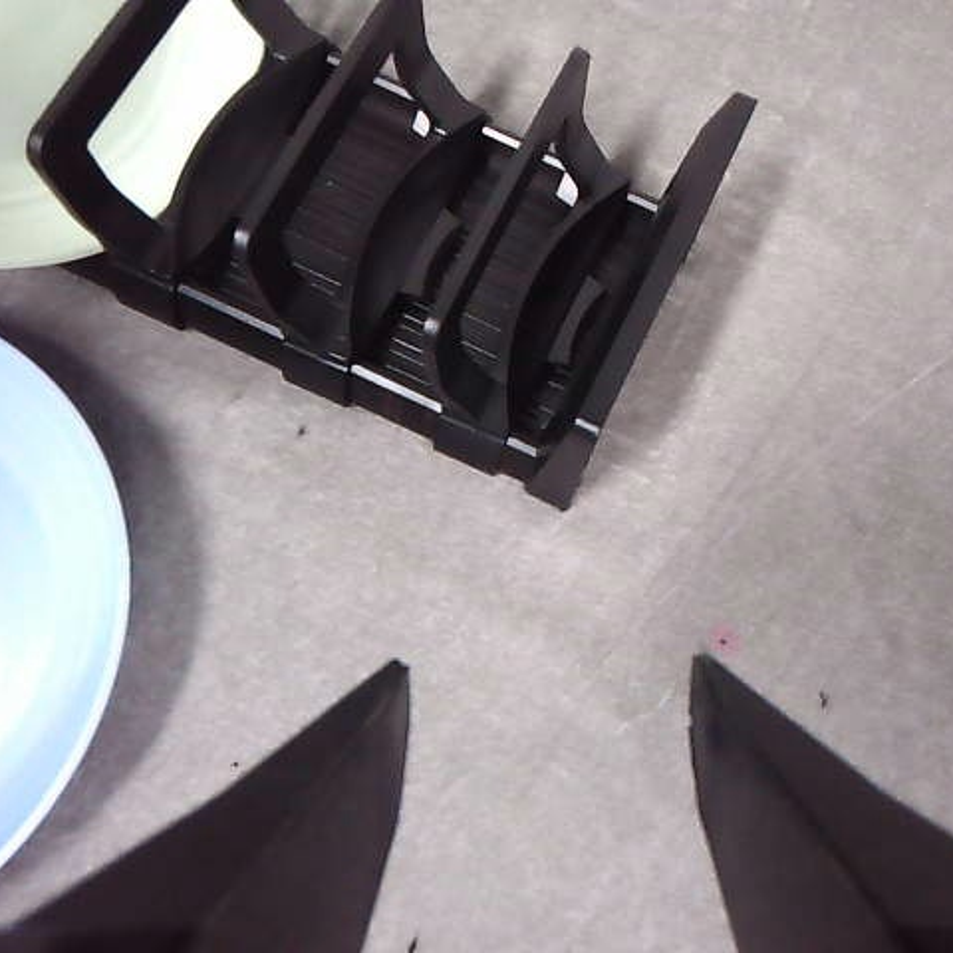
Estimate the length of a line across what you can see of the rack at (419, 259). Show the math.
Real span ≈ 17.0 cm
Edge pixels: (97, 42), (660, 305)
Span in the image = √((660 − 97)² + (305 − 42)²) = 621 px
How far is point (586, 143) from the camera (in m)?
0.299
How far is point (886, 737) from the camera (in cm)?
29.7
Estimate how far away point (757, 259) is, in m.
0.342
